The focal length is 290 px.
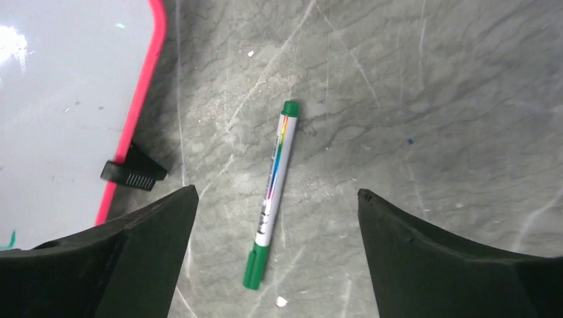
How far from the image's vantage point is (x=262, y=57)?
0.170 metres

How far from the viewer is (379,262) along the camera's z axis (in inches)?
4.48

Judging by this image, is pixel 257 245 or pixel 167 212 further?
pixel 257 245

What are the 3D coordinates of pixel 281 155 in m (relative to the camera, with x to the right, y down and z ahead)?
(-0.003, -0.002, 0.182)

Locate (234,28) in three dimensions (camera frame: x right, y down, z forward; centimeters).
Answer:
(-3.1, -7.6, 16.9)

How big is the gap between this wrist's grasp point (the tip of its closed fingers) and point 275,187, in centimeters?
4.1

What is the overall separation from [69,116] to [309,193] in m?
0.147

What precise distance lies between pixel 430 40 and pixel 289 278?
0.179 m

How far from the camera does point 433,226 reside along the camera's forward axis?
0.312ft

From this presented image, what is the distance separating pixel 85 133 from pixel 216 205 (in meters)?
0.092

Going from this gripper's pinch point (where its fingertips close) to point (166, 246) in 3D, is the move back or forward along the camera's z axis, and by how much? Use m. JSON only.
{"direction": "back", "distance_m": 0.034}

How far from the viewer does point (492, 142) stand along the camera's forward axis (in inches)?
6.03

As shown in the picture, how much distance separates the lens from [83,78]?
15.1 cm

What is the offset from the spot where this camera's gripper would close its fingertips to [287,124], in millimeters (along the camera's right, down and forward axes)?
(6, -39, 25)

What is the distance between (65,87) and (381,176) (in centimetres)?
18.3

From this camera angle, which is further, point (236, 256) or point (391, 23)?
point (236, 256)

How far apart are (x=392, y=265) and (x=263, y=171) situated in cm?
11.0

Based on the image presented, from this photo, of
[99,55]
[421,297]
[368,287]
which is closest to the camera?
[421,297]

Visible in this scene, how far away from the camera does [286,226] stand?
0.657 ft

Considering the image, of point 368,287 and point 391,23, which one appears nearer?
point 391,23

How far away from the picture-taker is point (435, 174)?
16.5 centimetres

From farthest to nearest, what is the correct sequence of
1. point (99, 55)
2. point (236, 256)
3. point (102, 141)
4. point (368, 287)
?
point (236, 256) → point (368, 287) → point (102, 141) → point (99, 55)

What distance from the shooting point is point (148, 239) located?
0.100 metres

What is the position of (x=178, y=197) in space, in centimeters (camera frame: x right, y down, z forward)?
(-4.8, 1.8, 12.8)

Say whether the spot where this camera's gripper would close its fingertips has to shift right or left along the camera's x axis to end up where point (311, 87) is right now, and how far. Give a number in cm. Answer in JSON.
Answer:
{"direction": "right", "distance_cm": 2.0}

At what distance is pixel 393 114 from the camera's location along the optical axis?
162 millimetres

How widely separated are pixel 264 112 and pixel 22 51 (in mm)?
124
